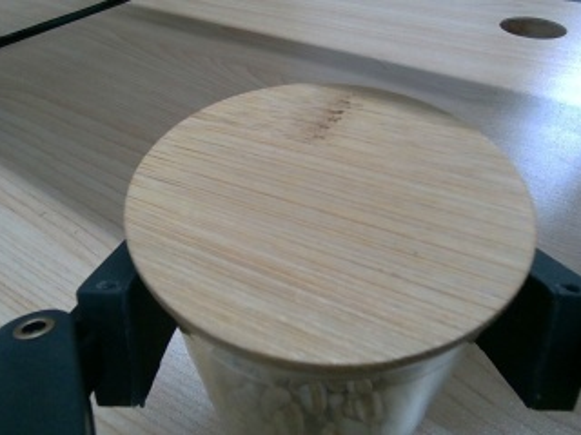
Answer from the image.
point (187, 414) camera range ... 119 mm
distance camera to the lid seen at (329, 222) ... 54 mm
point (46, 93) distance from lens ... 268 mm
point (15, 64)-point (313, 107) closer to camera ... point (313, 107)
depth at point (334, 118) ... 70 mm
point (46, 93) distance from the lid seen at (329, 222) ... 290 mm
